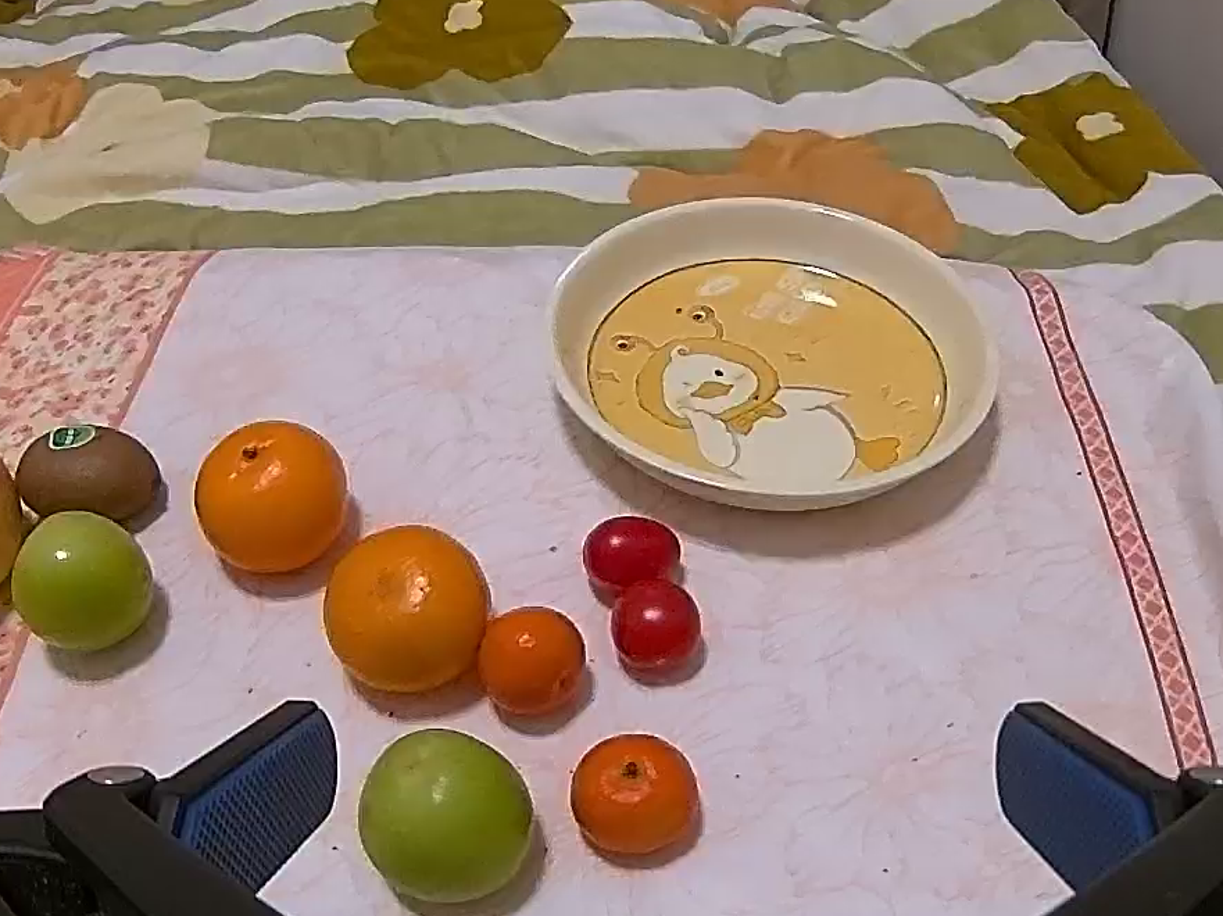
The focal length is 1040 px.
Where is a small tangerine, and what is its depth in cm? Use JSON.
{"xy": [533, 659], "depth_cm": 33.6}
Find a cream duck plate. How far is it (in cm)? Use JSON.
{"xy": [976, 389], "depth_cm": 42.5}
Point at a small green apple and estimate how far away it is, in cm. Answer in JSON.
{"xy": [82, 580], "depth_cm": 33.6}
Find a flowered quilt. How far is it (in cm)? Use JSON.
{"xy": [421, 83], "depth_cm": 100.0}
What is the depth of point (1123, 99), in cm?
99.1
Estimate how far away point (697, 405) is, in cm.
44.8
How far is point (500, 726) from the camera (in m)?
0.35
